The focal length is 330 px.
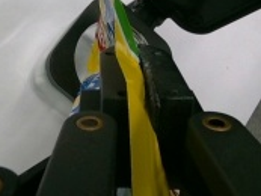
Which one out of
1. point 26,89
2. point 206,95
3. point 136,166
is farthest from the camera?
point 206,95

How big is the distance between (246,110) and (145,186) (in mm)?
314

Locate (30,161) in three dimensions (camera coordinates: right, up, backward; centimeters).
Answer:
(-8.2, -5.3, -26.9)

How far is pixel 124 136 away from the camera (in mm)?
88

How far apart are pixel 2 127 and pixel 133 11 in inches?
5.49

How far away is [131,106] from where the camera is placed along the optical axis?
88mm

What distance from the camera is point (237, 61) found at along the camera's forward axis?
36.9cm

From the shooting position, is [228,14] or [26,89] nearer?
[228,14]

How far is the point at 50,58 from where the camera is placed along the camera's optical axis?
0.199 metres

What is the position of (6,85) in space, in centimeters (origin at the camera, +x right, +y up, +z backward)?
(-10.2, 1.0, -26.2)

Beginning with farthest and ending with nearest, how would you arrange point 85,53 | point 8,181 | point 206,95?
point 206,95 → point 85,53 → point 8,181

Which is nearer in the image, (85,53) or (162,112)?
(162,112)

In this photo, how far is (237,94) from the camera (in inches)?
14.45

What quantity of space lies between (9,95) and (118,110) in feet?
0.657

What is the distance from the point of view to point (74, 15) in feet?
0.950

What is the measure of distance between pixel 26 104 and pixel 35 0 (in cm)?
9.1

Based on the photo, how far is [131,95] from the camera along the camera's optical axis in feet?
0.296

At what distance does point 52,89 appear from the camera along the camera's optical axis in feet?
0.899

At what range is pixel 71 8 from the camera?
288 mm

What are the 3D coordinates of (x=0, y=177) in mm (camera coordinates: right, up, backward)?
(-25, -15, -62)
